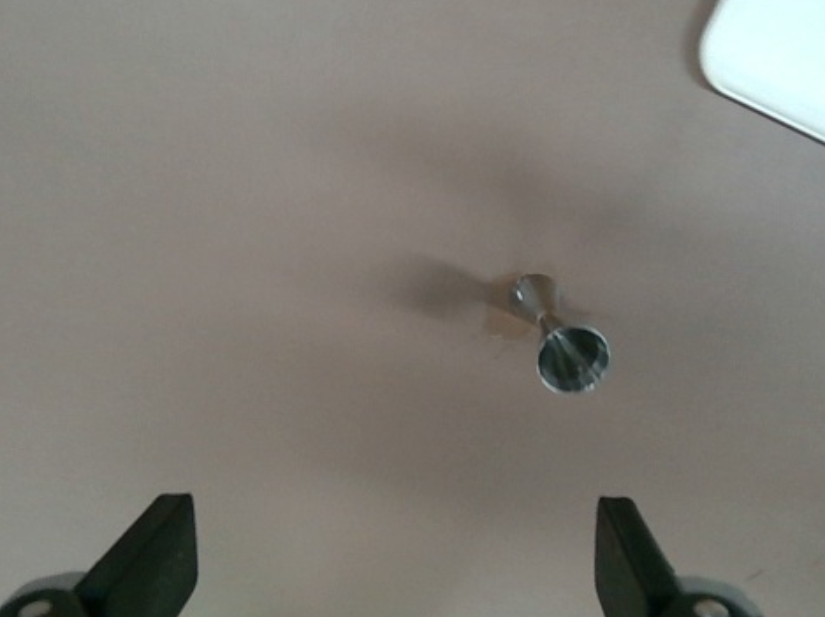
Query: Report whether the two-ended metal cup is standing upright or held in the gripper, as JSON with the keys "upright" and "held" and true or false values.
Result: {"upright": true, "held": false}
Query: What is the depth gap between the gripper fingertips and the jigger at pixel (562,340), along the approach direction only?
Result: 26.0 cm
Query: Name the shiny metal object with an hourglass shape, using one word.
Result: Jigger
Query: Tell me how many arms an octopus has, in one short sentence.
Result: An octopus has eight arms.
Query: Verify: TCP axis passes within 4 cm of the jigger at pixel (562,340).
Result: no
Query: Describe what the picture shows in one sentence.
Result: A shiny metal jigger stands on a plain greyish-beige surface, with two dark gripper fingers at the bottom edge and part of a white object with a rounded corner at the top right.
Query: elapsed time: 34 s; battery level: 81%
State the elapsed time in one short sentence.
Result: The elapsed time is 34 seconds.
